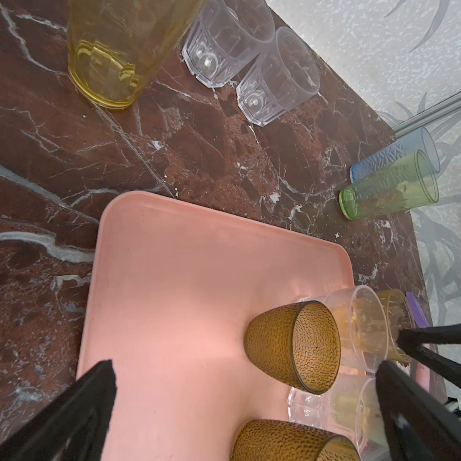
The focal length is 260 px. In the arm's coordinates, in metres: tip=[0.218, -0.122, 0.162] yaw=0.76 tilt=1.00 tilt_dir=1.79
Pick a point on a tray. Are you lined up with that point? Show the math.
Tray: at (194, 267)
Where the gripper would land if lowered straight down: (122, 352)
Error right in the picture: about 0.058 m
Error up in the picture: about 0.071 m
Picture right, in the arm's axes = (cos(yaw), sin(yaw)) = (cos(0.76), sin(0.76)) = (0.725, 0.689)
Picture up, in the arm's axes = (-sin(yaw), cos(yaw)) = (-0.689, 0.725)
Move = error right * picture right + error up * picture up = 0.058 * (0.725, 0.689) + 0.071 * (-0.689, 0.725) = (-0.007, 0.091) m
New position = tip + move = (0.218, -0.122) + (-0.007, 0.091) = (0.211, -0.031) m
Length of the move = sqrt((-0.007)^2 + 0.091^2) = 0.091 m
Lined up (within 0.02 m)? 0.091 >= 0.02, so no
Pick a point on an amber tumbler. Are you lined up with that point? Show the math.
Amber tumbler: at (268, 439)
Where the gripper would land if lowered straight down: (122, 352)
Error right in the picture: about 0.115 m
Error up in the picture: about -0.066 m
Picture right, in the arm's axes = (cos(yaw), sin(yaw)) = (cos(0.76), sin(0.76)) = (0.725, 0.689)
Picture up, in the arm's axes = (-sin(yaw), cos(yaw)) = (-0.689, 0.725)
Move = error right * picture right + error up * picture up = 0.115 * (0.725, 0.689) + (-0.066) * (-0.689, 0.725) = (0.129, 0.031) m
New position = tip + move = (0.218, -0.122) + (0.129, 0.031) = (0.347, -0.091) m
Length of the move = sqrt(0.129^2 + 0.031^2) = 0.133 m
Lined up (within 0.02 m)? 0.133 >= 0.02, so no
